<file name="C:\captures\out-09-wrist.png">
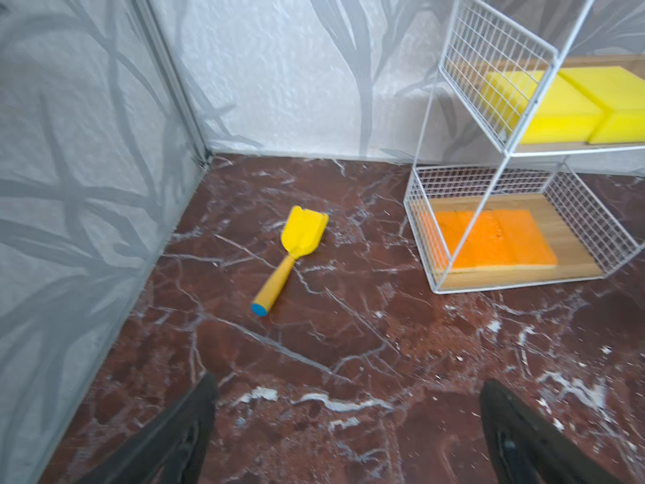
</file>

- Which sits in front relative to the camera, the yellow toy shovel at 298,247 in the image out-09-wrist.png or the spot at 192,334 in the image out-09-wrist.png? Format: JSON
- {"value": "spot at 192,334 in the image out-09-wrist.png"}
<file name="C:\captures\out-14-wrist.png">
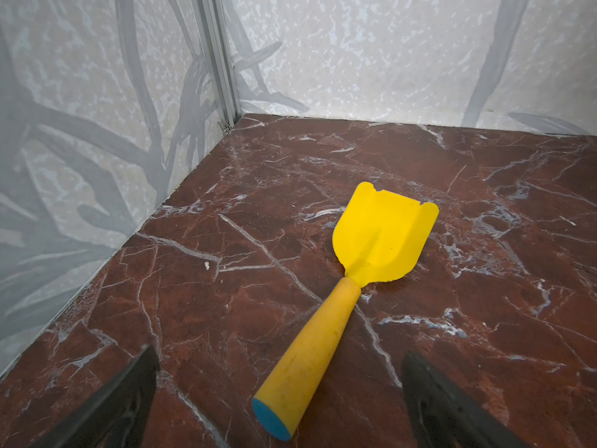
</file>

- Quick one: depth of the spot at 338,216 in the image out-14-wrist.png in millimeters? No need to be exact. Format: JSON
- {"value_mm": 259}
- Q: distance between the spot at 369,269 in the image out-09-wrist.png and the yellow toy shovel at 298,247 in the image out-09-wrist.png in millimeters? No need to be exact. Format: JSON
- {"value_mm": 126}
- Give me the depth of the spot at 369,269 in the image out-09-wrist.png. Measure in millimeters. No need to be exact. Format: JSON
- {"value_mm": 456}
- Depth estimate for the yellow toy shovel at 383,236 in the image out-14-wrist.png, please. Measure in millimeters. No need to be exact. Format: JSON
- {"value_mm": 220}
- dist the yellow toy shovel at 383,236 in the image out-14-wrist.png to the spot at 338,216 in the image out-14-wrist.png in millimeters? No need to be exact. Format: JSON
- {"value_mm": 53}
